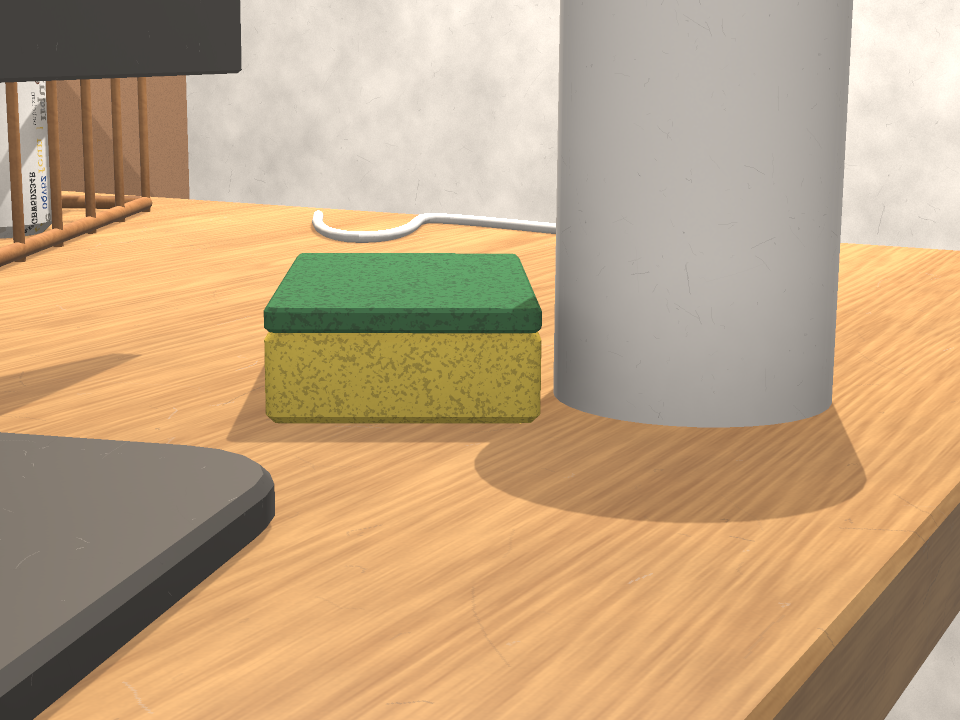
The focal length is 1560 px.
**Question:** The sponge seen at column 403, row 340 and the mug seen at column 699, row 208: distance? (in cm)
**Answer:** 7.5 cm

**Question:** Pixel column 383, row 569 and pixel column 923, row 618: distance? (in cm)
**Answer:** 10.6 cm

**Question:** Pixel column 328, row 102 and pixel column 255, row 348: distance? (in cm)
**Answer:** 78.7 cm

